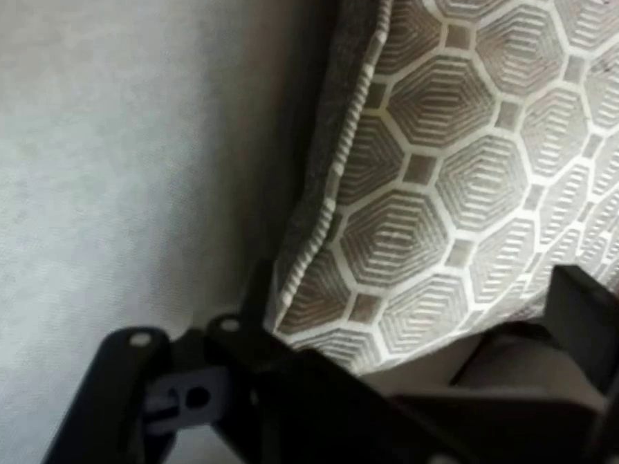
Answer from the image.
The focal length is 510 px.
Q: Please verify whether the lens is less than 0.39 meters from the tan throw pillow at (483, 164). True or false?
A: true
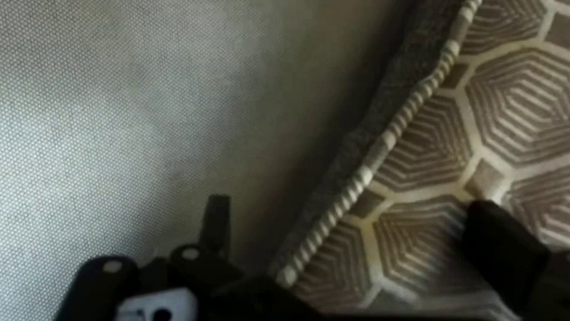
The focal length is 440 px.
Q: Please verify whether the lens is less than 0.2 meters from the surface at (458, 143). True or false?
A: true
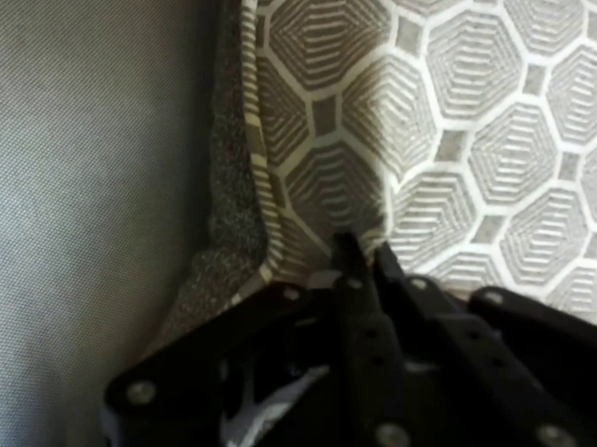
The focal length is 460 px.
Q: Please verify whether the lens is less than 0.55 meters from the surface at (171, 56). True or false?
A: true
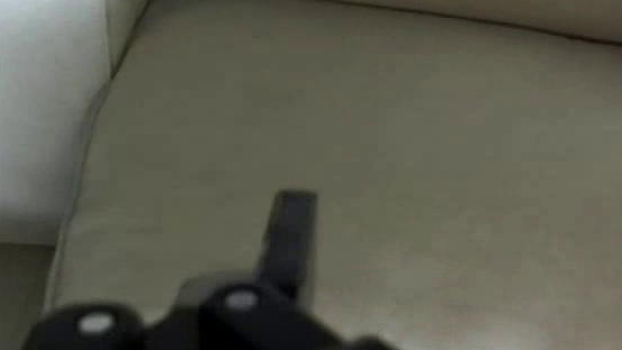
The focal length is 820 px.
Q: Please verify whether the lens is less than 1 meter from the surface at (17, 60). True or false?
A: true
